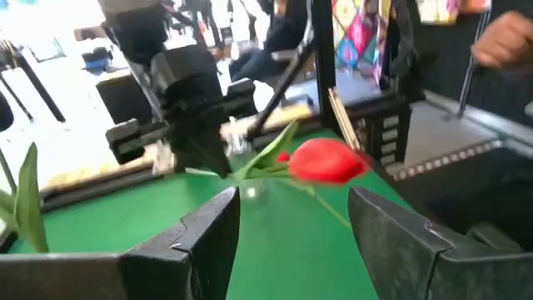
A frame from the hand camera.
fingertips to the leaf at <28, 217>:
23.9cm
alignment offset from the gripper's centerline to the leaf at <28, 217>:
left: 20.9cm, then down: 7.0cm
